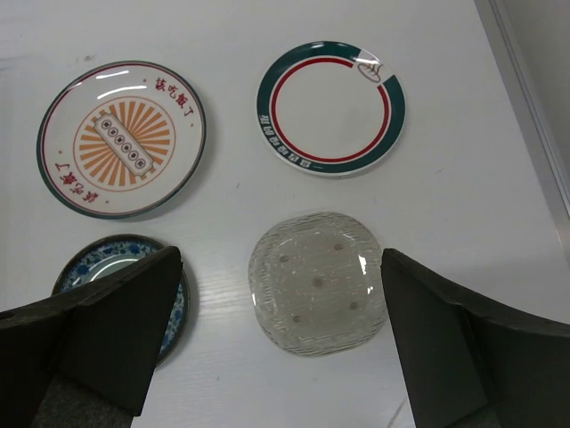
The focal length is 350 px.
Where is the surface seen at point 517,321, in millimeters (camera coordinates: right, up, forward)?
(47, -23, 73)

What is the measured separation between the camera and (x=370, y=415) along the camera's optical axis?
350mm

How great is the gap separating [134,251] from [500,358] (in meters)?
0.389

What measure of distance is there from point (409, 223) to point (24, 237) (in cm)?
44.1

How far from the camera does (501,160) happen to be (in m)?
0.413

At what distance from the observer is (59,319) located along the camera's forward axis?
74 millimetres

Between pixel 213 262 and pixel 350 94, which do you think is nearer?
pixel 213 262

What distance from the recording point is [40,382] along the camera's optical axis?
0.224ft

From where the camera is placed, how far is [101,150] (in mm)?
421

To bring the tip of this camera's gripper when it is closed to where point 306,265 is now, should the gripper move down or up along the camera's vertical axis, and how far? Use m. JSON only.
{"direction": "down", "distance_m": 0.040}

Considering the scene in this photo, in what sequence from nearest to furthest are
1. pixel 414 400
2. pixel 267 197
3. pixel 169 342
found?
pixel 414 400
pixel 169 342
pixel 267 197

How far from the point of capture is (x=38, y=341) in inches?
2.65

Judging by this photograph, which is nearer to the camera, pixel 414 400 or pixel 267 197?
pixel 414 400

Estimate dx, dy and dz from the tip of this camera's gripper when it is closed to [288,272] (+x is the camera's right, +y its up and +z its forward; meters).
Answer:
(0.001, -0.048, 0.235)

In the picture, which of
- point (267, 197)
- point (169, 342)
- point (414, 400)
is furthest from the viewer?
point (267, 197)

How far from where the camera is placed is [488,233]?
15.44 inches

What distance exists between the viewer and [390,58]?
448 millimetres

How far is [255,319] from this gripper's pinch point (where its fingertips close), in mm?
246

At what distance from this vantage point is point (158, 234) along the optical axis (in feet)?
1.300

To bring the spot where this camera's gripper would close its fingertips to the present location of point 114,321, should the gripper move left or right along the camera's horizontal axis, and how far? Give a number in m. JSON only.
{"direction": "left", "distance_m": 0.043}

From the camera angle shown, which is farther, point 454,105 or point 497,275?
point 454,105

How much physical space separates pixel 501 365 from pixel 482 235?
1.220 feet

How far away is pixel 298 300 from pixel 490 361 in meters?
0.318

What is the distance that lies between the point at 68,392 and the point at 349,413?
0.337 m

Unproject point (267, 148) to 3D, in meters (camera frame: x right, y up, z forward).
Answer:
(-0.030, 0.075, 0.420)

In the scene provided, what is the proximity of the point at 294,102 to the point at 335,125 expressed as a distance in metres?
0.059

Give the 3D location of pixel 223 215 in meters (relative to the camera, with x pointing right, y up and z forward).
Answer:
(-0.079, -0.004, 0.401)
